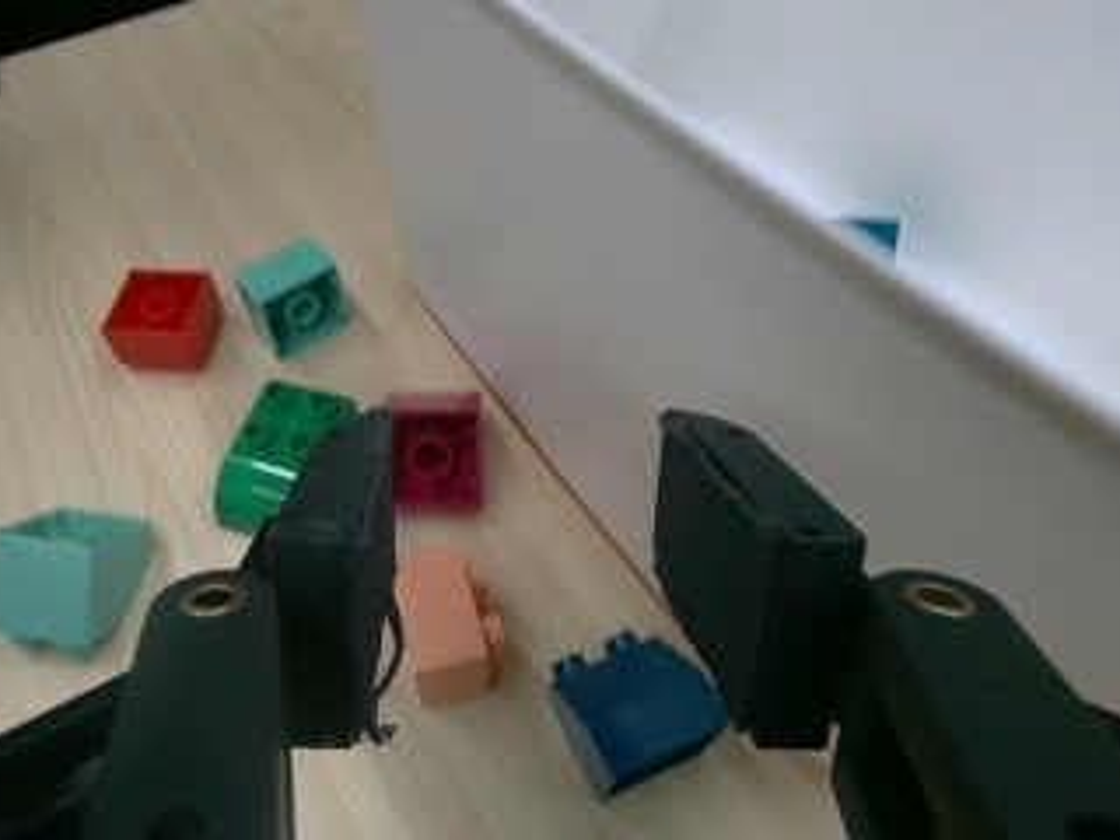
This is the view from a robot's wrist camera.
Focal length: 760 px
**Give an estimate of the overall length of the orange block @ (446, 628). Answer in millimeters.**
around 39 mm

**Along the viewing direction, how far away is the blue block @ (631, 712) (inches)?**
Approximately 6.9 in.

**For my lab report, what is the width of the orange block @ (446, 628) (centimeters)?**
It's about 2.3 cm across.

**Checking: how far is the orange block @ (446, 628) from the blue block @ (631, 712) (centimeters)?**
Just about 4.8 cm.

